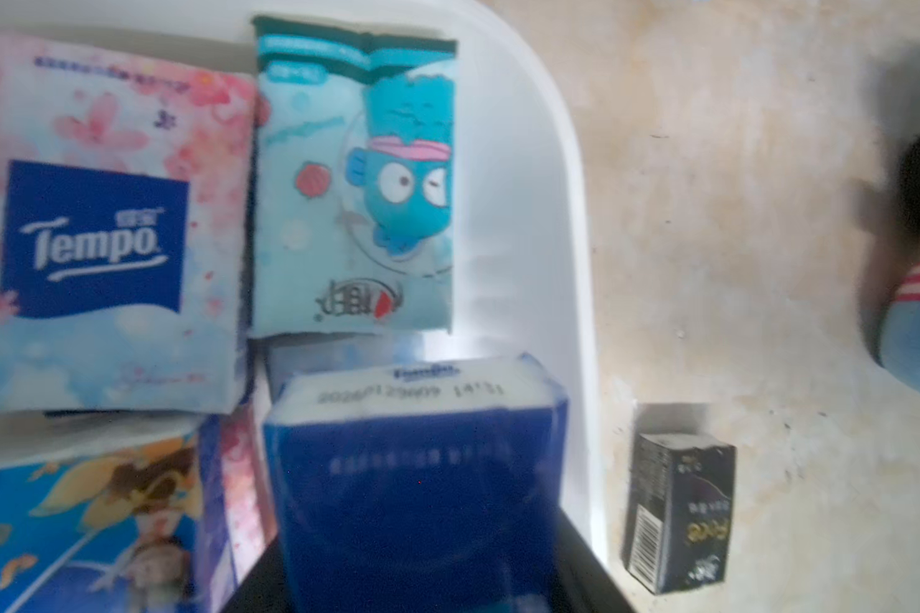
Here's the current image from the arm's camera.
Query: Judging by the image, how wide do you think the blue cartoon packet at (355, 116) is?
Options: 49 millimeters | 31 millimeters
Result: 49 millimeters
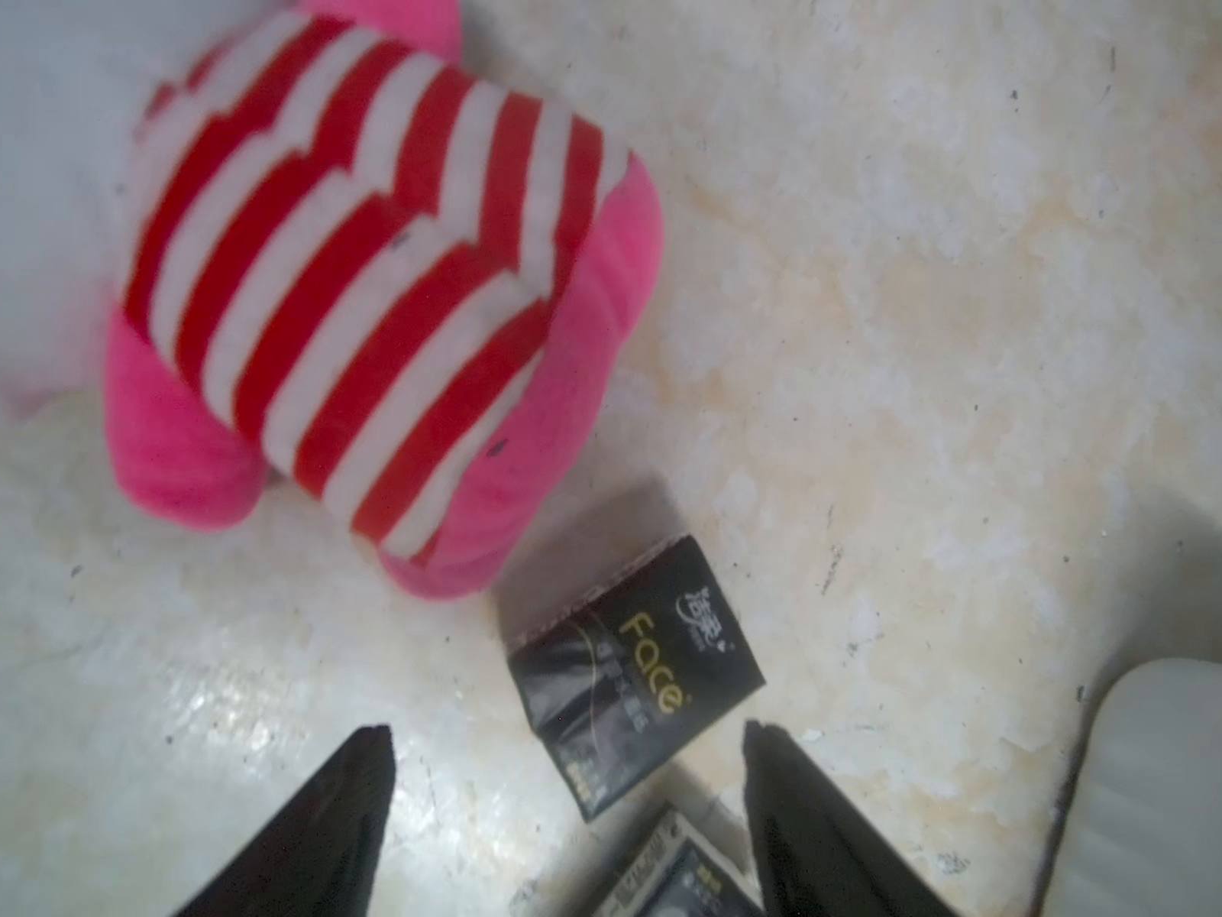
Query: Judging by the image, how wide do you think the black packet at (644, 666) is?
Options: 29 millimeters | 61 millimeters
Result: 61 millimeters
